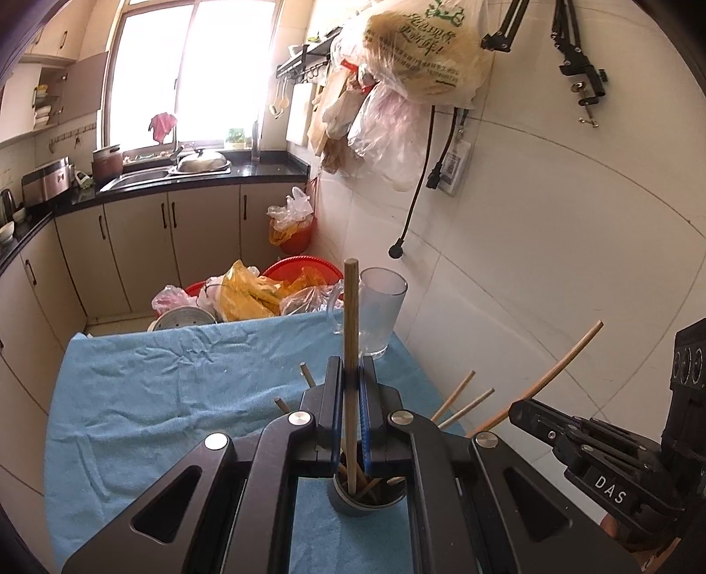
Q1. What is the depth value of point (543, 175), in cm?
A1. 31.5 centimeters

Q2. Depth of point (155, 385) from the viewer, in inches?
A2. 13.3 inches

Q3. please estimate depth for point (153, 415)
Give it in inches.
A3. 11.7 inches

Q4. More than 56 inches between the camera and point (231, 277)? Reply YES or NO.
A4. NO

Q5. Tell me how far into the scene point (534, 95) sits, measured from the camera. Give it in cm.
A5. 27.4 centimeters

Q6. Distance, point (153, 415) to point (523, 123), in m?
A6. 0.746 meters

